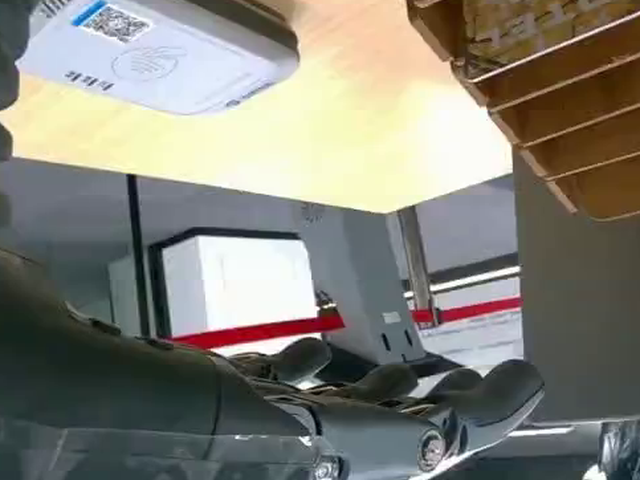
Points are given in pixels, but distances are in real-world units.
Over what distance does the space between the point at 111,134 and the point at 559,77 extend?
0.33 metres

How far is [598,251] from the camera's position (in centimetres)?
33.9

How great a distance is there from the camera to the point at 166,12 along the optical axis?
271 millimetres

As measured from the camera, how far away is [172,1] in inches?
10.69

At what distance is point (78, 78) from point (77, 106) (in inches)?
3.29

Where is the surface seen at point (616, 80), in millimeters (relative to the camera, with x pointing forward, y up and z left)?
(197, 59, -109)

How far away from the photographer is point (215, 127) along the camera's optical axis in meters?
0.44

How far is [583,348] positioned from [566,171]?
0.14m

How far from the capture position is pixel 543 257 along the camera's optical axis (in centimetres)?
36.3

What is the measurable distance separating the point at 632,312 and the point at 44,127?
1.282ft

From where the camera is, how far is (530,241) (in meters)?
0.37

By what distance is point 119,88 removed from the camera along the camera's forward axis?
1.049 ft

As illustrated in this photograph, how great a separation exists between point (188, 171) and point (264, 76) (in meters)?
0.21

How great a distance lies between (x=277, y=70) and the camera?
324 mm

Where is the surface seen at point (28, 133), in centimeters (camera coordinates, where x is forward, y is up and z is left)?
(41.1, 7.1, 19.2)

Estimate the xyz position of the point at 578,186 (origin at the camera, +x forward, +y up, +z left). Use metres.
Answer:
(0.250, 0.025, -0.119)

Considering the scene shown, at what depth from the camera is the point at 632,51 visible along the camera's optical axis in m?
0.17
